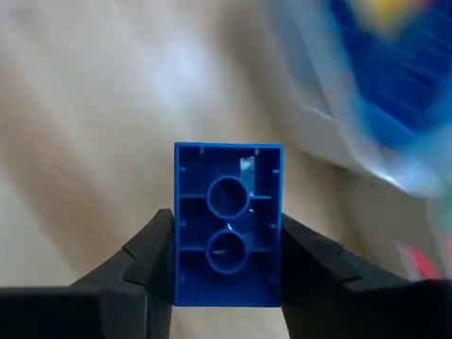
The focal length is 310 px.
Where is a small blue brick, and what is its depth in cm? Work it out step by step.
Pixel: (228, 173)
Endpoints: (226, 305), (229, 144)
Apparent size = √((229 - 226)² + (305 - 144)²) = 161 px
True size ≈ 4.7 cm
Depth = focal length × true size / apparent size = 310 × 4.7 / 161 = 9.0 cm
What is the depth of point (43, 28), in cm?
17.1
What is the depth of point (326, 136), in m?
0.145
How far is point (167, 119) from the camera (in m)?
0.183
